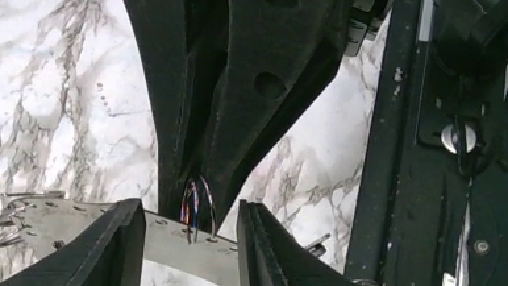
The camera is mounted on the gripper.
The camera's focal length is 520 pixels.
How far ahead along the tool axis is the black frame rail at (407, 169) from the TCP? Measure in millimeters.
=> 204 mm
Side of the black frame rail at (407, 169) with respect to the end effector: left or right?
=> right
